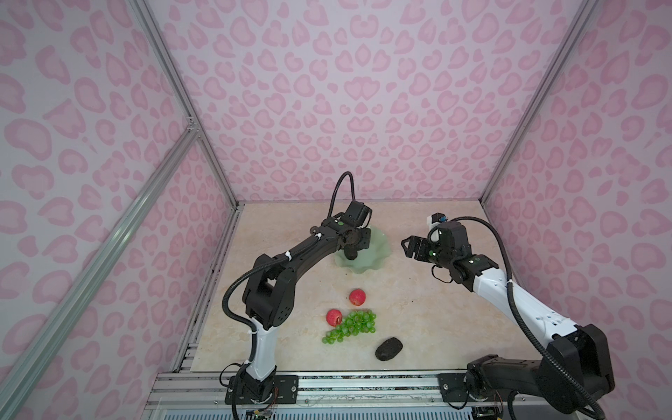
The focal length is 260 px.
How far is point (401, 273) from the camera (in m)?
0.990
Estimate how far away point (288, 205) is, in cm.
123.1
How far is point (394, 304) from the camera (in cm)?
91.5
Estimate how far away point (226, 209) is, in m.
1.225
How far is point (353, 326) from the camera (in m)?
0.834
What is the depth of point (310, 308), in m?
0.911
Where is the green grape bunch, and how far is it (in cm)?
(355, 322), 82.9 cm
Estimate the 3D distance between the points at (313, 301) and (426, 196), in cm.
72.8
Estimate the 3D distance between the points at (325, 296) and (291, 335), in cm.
16.7
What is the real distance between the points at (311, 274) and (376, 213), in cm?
41.1
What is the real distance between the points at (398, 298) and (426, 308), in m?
0.097
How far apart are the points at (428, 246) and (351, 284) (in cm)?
34.6
